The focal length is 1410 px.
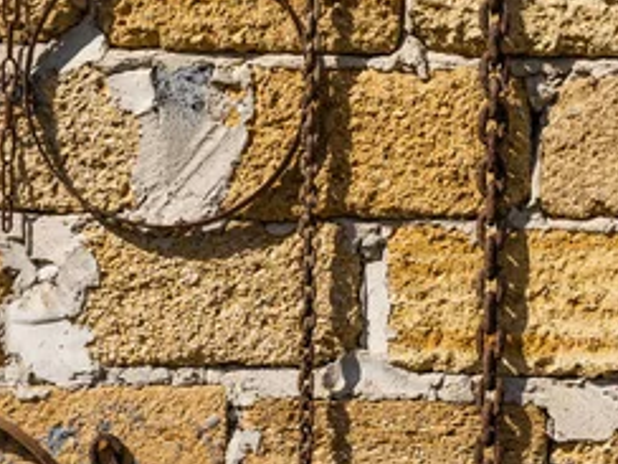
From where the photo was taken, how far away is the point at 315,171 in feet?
7.67

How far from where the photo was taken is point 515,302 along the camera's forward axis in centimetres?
232

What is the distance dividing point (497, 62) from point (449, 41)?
10 centimetres

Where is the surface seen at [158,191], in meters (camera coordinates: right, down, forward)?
(-0.25, -0.07, 2.40)

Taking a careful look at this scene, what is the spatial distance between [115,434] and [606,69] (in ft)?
3.35

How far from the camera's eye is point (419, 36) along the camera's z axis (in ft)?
7.72

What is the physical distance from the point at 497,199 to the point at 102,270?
26.5 inches

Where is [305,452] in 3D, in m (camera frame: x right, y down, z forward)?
(-0.01, 0.36, 2.32)

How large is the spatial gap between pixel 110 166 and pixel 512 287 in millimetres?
704

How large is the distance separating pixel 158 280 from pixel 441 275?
47cm

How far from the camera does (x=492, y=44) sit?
228 centimetres

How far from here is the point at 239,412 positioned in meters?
2.38

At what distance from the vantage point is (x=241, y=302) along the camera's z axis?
7.79 ft

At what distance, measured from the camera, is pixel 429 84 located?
7.68 ft

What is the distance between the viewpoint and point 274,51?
93.5 inches

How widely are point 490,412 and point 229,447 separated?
444 mm

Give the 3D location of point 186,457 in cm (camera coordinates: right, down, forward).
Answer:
(-20, 38, 238)

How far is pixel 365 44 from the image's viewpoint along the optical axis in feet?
7.73
